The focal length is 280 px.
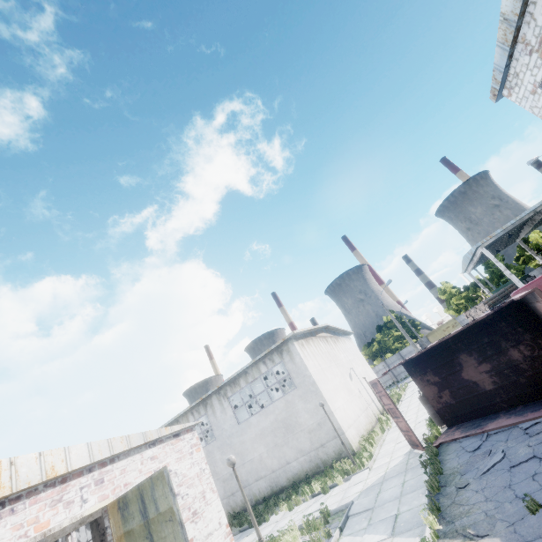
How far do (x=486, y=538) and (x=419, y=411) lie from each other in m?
14.6

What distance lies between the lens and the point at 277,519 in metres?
13.5

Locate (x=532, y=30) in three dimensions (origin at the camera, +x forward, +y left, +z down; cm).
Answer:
(1061, -985, -904)

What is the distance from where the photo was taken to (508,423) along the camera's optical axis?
887cm

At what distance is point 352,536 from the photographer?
26.6 ft

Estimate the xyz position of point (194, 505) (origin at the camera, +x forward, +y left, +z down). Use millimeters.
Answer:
(8809, 2402, 7370)

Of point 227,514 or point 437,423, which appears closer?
point 437,423

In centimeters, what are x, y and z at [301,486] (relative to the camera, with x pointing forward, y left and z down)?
(1571, -175, 1214)

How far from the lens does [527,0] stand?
9994 mm

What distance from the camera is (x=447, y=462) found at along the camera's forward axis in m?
9.08

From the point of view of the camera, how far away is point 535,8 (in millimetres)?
10028

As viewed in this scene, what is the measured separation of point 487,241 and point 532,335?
23.1 metres

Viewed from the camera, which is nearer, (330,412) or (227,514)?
(330,412)

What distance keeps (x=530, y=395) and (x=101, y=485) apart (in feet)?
43.9

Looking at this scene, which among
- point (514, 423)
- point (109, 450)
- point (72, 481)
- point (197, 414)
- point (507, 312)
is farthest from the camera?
point (197, 414)

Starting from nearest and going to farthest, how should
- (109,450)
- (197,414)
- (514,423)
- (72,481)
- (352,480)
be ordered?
(72,481) → (109,450) → (514,423) → (352,480) → (197,414)

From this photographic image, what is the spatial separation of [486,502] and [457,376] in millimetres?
5647

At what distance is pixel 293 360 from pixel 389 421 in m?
7.24

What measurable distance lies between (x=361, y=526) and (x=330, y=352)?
643 inches

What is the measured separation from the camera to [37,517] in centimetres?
615

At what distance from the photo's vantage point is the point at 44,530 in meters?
6.12

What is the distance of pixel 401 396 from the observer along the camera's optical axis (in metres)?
28.1

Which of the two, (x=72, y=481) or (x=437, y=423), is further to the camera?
(x=437, y=423)
